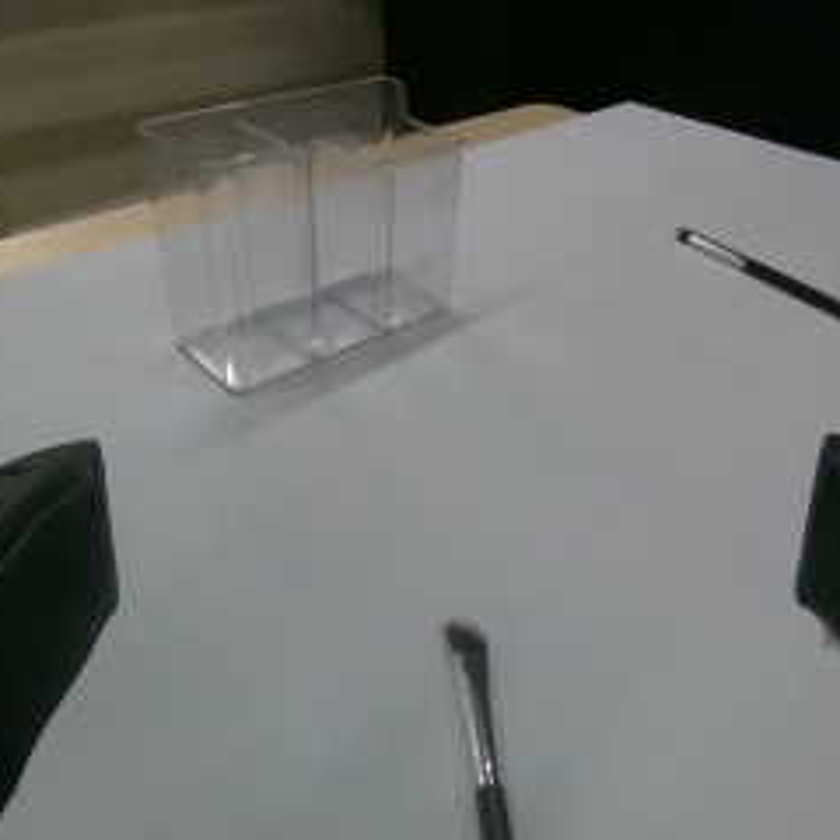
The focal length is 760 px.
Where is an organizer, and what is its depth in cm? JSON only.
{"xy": [302, 180], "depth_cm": 28.7}
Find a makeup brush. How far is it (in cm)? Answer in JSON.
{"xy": [467, 638], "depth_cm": 23.0}
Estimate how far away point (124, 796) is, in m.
0.191
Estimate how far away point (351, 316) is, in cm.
34.2
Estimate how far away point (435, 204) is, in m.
0.339
